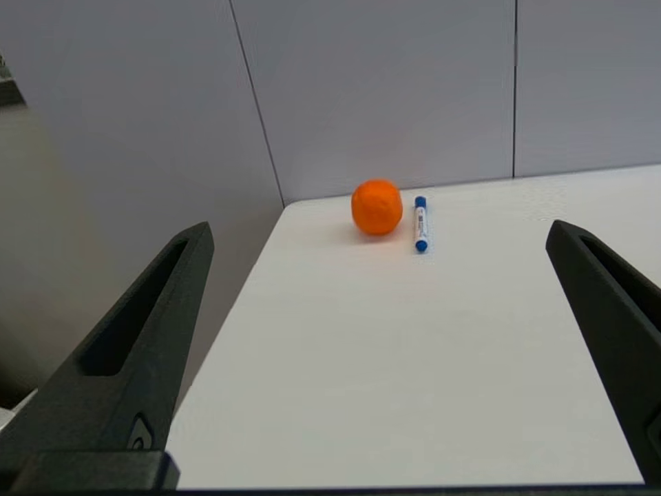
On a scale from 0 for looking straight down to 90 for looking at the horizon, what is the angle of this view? 61°.
